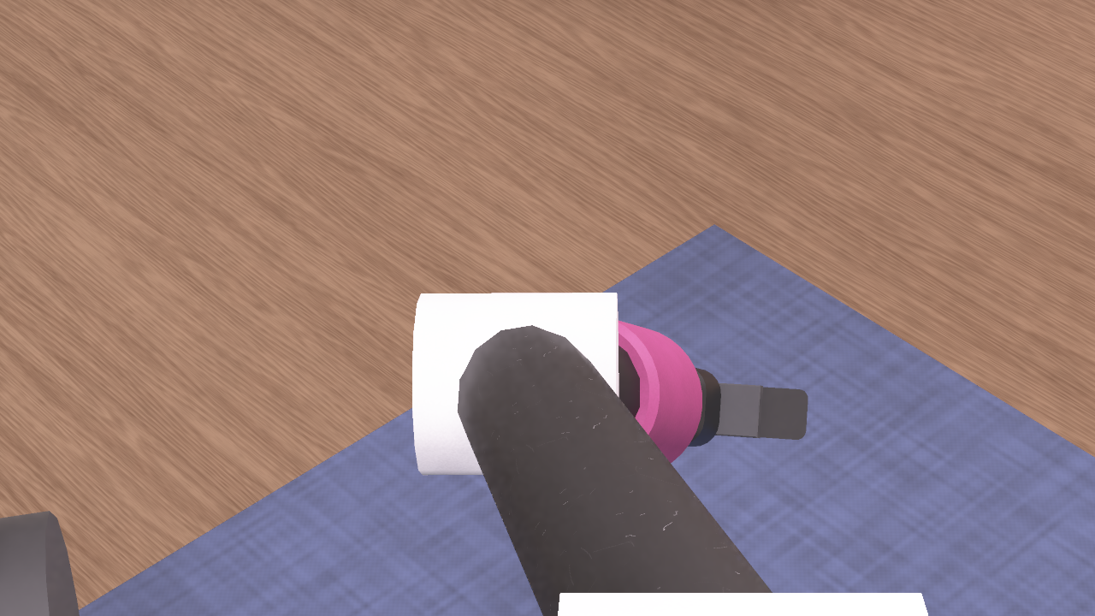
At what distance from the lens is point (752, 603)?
0.403 m

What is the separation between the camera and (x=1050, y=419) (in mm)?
2456

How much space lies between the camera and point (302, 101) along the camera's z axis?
116.93 inches

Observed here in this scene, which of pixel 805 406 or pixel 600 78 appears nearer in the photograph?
pixel 805 406

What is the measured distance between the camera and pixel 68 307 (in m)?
2.659

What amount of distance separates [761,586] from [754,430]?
44.5 centimetres

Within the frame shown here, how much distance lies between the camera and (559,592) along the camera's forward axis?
19.15 inches

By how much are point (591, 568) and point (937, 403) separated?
0.673m

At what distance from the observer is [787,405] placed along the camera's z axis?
90.3cm

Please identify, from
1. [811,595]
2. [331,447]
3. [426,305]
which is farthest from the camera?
[331,447]

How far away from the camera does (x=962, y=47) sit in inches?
118.72

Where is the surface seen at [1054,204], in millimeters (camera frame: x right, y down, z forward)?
(611, -125, 2748)

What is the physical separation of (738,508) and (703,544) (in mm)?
604

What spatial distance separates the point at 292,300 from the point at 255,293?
48mm

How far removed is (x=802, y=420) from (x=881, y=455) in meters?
0.204

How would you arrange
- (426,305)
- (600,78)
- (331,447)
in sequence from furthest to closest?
1. (600,78)
2. (331,447)
3. (426,305)

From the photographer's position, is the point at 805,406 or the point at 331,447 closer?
the point at 805,406

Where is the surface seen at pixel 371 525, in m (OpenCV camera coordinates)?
(-0.082, 0.102, 1.069)

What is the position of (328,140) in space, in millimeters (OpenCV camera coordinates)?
(-279, -213, 2900)

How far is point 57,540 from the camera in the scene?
85.1cm

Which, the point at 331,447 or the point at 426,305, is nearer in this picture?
the point at 426,305

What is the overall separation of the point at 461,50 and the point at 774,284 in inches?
74.77

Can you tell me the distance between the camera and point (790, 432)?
901mm
